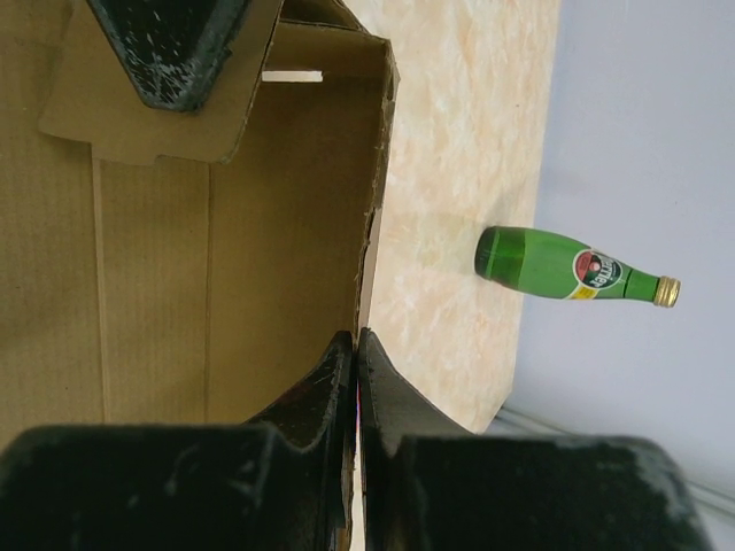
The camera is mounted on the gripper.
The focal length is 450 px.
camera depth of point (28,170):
14 centimetres
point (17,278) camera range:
15 centimetres
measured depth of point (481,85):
40 centimetres
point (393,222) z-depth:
34 centimetres
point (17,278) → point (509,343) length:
65 centimetres
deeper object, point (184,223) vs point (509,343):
point (509,343)
